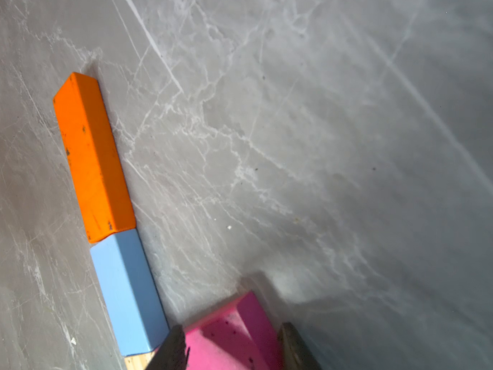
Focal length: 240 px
Work out how much the end effector should move sideways and vertically to point at the orange block at pixel (103,199). Give it in centimeters. Answer in JSON. Use signs: + is right and down. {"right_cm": -7.1, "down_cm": -3.0}
How far should the end effector advance along its axis to be level with the light blue block at pixel (120,263), in centimeters? Answer in JSON. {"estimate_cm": 3.7}
Distance, please: fingertips to the wood block at pixel (137,361). Give it in centimeters. Answer in JSON. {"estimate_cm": 6.9}
what's the in-plane offset to the light blue block at pixel (120,263) from the tool tip's line
Give it in centimeters. Answer in JSON. Count right and down as positive. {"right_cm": -6.1, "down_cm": -0.3}
How far ahead of your fingertips is the orange block at pixel (103,199), counting only the way the gripper faces, in centimeters? Answer in JSON. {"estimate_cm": 5.4}
